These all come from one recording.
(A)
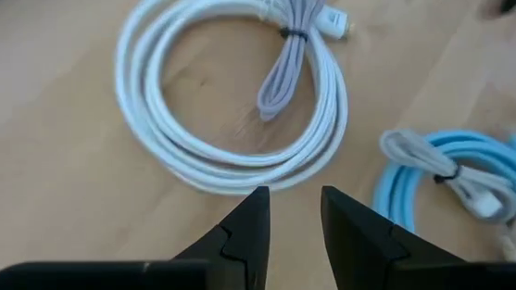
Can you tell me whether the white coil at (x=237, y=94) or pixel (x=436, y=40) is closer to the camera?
The white coil at (x=237, y=94) is closer.
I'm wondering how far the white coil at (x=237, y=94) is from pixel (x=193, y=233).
Best guess: 9.1 cm.
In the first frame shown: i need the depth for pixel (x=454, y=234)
About 20.3 cm from the camera.
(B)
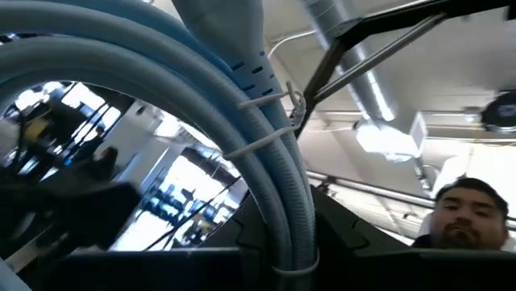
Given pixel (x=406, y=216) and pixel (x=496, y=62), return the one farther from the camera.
Looks like pixel (x=406, y=216).
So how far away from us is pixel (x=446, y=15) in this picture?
It's 47.7 cm away.
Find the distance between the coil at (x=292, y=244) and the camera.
7.7 cm or so.
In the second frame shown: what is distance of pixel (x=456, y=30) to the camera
Estimated at 132.1 cm.
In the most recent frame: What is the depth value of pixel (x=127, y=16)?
Depth: 7.2 cm.
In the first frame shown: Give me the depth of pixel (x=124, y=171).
17.4 cm from the camera.
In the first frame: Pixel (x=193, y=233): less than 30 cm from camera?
yes
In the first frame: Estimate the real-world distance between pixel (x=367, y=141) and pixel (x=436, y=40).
It's about 11.8 cm.
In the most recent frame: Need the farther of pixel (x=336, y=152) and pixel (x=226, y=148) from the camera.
Pixel (x=336, y=152), it's more distant.
